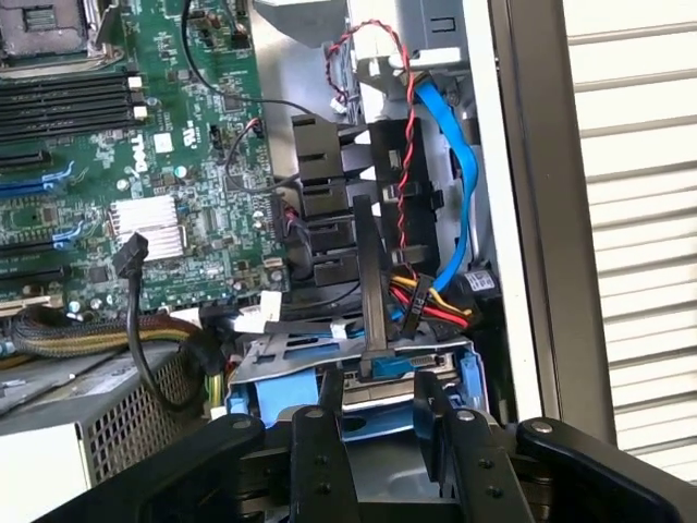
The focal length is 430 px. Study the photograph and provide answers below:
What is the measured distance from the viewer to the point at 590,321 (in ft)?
0.610

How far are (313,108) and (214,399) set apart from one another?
0.222 m

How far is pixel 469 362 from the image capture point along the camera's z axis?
0.192 meters

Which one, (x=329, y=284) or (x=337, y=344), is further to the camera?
(x=329, y=284)

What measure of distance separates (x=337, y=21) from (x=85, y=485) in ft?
0.905

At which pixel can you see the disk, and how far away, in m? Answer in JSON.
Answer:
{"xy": [378, 389], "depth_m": 0.198}

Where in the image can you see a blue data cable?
(467, 166)

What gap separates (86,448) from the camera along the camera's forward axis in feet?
0.574

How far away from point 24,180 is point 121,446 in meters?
0.215

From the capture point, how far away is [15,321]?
0.777 feet

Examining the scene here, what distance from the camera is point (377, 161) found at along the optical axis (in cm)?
24.3

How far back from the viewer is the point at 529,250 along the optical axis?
0.598ft

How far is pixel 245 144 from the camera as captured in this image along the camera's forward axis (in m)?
0.319

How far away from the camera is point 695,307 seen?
15.00 inches

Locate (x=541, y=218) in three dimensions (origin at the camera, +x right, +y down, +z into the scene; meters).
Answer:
(0.082, -0.020, 0.181)

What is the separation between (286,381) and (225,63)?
0.807 feet

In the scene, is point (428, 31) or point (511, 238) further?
point (428, 31)

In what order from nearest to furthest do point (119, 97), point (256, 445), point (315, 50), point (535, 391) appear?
point (256, 445) → point (535, 391) → point (119, 97) → point (315, 50)

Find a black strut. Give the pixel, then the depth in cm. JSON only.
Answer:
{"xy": [371, 271], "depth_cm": 15.3}

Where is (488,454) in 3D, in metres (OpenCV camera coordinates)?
(0.029, 0.039, 0.087)
